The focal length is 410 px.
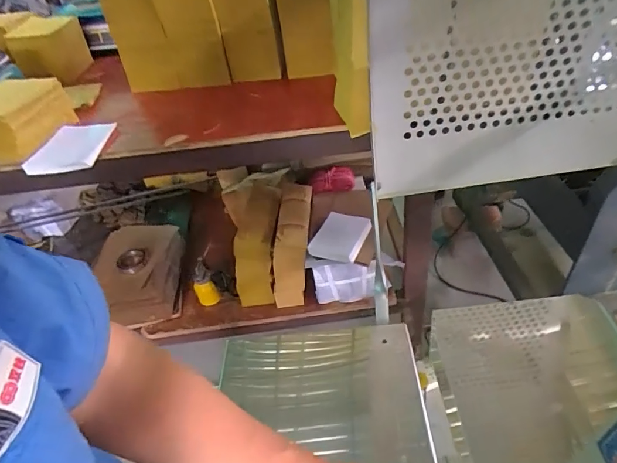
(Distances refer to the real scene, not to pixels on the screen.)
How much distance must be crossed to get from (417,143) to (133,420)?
51.7 cm

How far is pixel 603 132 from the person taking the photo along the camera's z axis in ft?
2.093

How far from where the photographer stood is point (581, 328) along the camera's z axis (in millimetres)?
835

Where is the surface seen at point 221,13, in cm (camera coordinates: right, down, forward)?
(-17.1, -43.3, 83.9)

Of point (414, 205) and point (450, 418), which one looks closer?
point (414, 205)

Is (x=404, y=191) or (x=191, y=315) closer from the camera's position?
(x=404, y=191)

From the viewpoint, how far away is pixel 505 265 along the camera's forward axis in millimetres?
1620

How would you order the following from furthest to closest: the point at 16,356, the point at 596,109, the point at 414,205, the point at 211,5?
the point at 414,205 > the point at 211,5 > the point at 596,109 > the point at 16,356

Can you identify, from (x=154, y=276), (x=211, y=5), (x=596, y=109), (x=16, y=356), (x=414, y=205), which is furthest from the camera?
(x=154, y=276)

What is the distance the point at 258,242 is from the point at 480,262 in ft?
3.446

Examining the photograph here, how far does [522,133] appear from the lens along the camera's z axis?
63.0cm

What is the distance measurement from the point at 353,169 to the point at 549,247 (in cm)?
102.1

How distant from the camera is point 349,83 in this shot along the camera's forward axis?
1.007 metres

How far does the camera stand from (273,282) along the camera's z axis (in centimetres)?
108.2

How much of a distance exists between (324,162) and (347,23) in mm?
440

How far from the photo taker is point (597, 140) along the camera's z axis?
642 millimetres

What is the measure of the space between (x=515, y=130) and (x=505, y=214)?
1191mm

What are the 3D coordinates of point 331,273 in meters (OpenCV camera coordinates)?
(0.060, 0.103, 1.021)

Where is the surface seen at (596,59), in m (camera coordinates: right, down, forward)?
(0.417, -0.249, 0.570)

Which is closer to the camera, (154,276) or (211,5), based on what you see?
(211,5)

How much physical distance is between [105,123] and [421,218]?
724 mm

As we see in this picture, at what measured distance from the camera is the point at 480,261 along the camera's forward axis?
166.0cm

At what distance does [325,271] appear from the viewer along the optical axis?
3.318 feet
